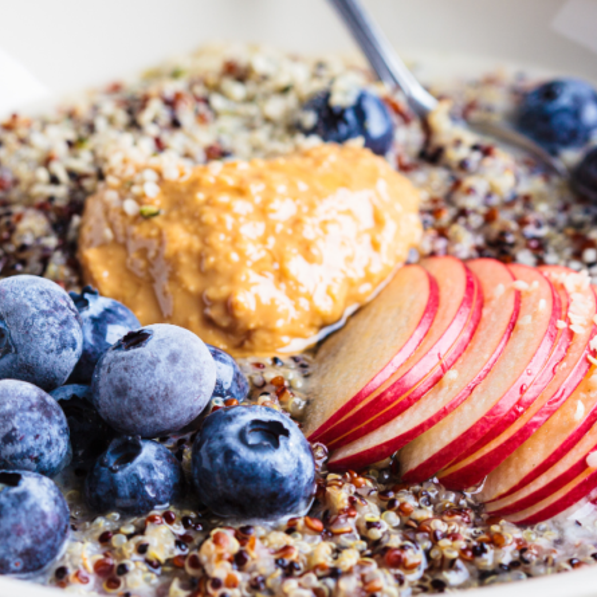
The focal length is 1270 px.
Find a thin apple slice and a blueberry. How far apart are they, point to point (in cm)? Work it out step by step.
Thin apple slice: at (550, 392), depth ≈ 16.3 cm
Blueberry: at (252, 464), depth ≈ 15.2 cm
Offset in the image plane ≈ 3.9 cm
Depth offset = 16.3 - 15.2 = 1.1 cm
Total distance = √(offset in the image plane² + depth offset²) = √(3.9² + 1.1²) = 4.1 cm
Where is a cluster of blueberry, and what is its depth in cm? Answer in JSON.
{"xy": [57, 416], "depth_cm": 15.6}
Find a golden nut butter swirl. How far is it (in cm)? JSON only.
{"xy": [254, 246], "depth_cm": 18.9}
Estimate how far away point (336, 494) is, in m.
0.159
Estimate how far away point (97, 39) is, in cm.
24.1
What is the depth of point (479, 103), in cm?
23.7
